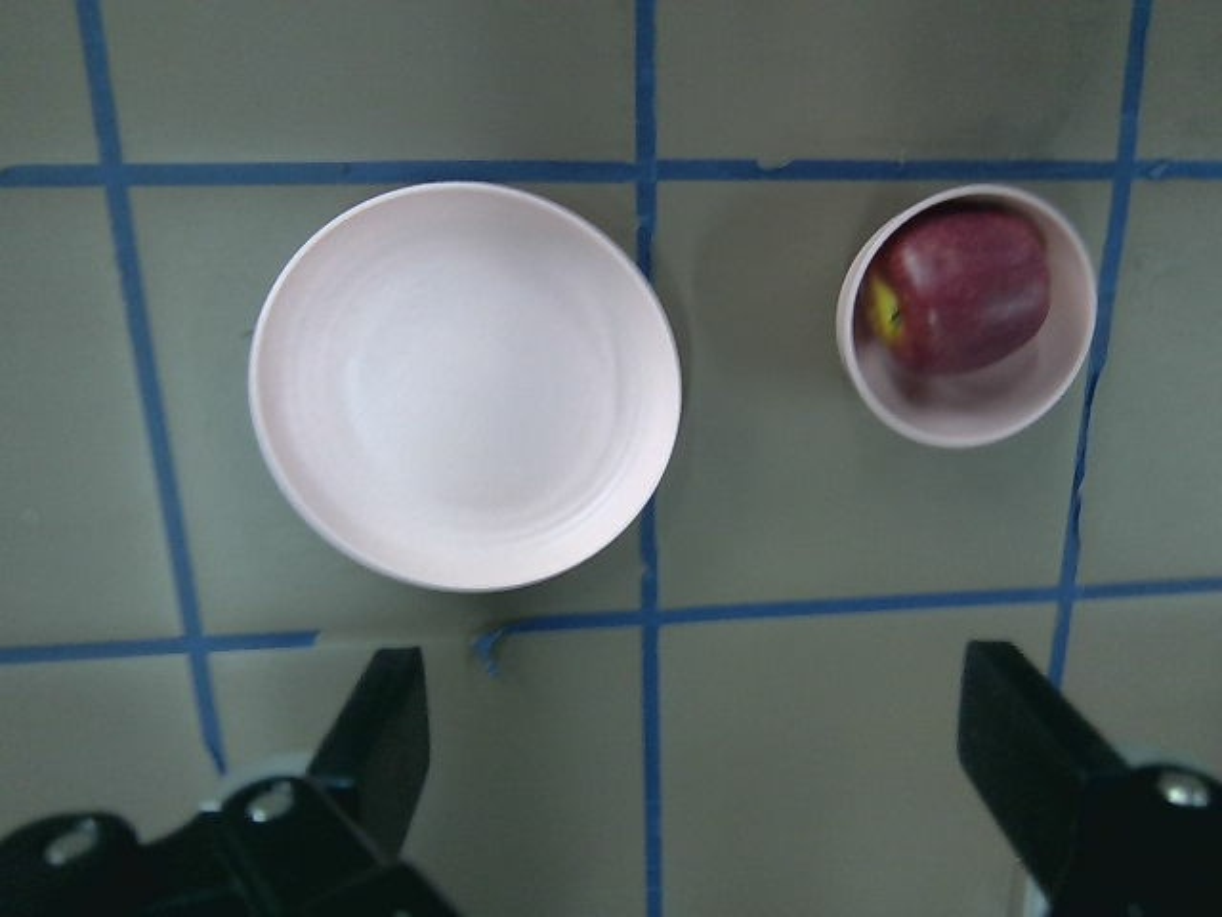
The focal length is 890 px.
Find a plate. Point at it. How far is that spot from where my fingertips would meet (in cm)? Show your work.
Where the fingertips would meet: at (690, 672), depth ≈ 15.9 cm
Plate: at (464, 362), depth ≈ 43.4 cm
Forward = object depth - fingertip depth = 43.4 - 15.9 = 27.5 cm
Right of the fingertips ≈ -9.0 cm
Down from the fingertips ≈ -8.4 cm
Straight-line distance = √(forward² + right² + down²) = √(27.5² + (-9.0)² + (-8.4)²) = 30.1 cm
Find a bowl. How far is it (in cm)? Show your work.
Location: (982, 405)
Opposite edges: (966, 186), (966, 446)
Apparent size = 446 - 186 = 260 px
True size ≈ 12.2 cm
Depth = focal length · true size / apparent size = 890 · 12.2 / 260 = 41.8 cm
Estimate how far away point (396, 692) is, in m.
0.128
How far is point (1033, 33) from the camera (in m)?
0.426
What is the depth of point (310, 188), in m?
0.409
